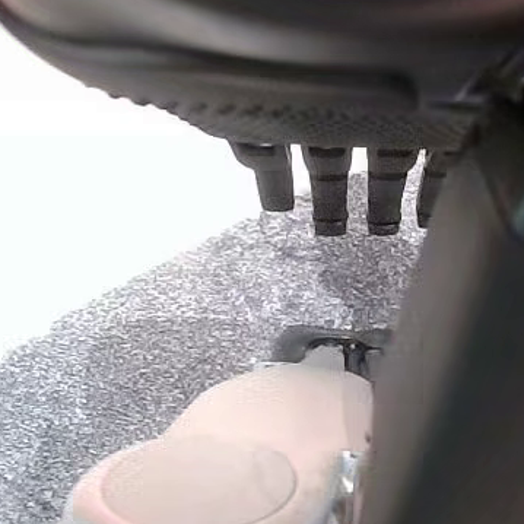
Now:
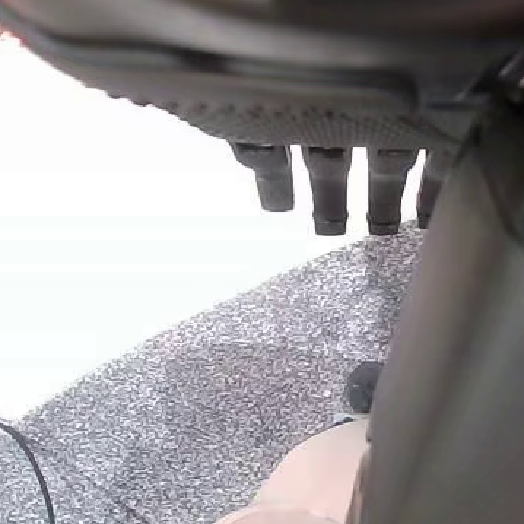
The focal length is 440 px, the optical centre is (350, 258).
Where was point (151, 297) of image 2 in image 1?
[57, 275]
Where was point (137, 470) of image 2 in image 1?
[52, 460]
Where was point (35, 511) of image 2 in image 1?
out of view
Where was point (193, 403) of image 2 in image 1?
[109, 384]
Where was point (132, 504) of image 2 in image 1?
[48, 495]
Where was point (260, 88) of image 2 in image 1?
on the gripper
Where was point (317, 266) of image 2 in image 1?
[236, 232]
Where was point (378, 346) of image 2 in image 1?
[303, 309]
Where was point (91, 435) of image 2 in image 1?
out of view
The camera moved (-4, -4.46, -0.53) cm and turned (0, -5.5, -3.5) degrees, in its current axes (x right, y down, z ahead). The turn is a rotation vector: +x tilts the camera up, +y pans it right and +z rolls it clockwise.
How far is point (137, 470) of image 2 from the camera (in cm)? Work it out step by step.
In image 1: (52, 460)
Lens distortion: small
Corrected for the turn = (52, 460) rotated by (0, 5.5, 3.5) degrees = (99, 432)
Disparity in x = 99 − 137 = -38 px
Pixels from centre = 99 − 350 = -251 px
Depth = (focal length × move right − pixels from centre × move ahead) / disparity = (440 × (-4) − (-251) × (-0.53)) / (-38) = (-1760 − 133.03) / (-38) = -1893.03 / (-38) = 49.8 cm
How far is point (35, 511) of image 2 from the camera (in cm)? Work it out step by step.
In image 1: out of view, so can't triangulate
Depth by eye ≈ 49.2 cm
